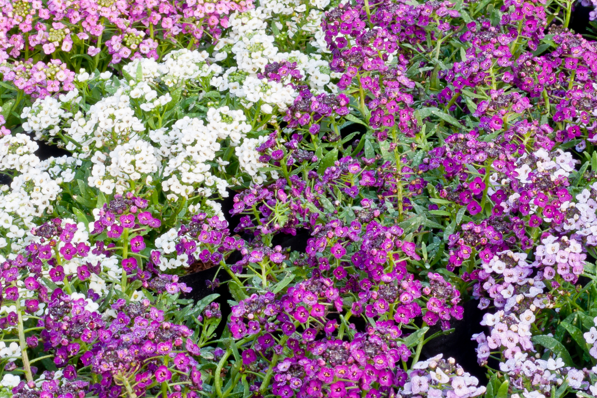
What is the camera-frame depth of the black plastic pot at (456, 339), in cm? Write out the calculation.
Opposite edges: (477, 299), (477, 378)
True size across the view: about 29.9 cm
Size in pixels = 378 - 299 = 79 px
Focal length: about 770 px
Depth = focal length * true size / size in pixels = 770 * 29.9 / 79 = 291.4 cm
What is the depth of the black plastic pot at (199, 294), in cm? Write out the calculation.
Opposite edges: (200, 271), (220, 336)
True size across the view: about 27.9 cm
Size in pixels = sqrt((220 - 200)^2 + (336 - 271)^2) = 68 px
Depth = focal length * true size / size in pixels = 770 * 27.9 / 68 = 315.9 cm
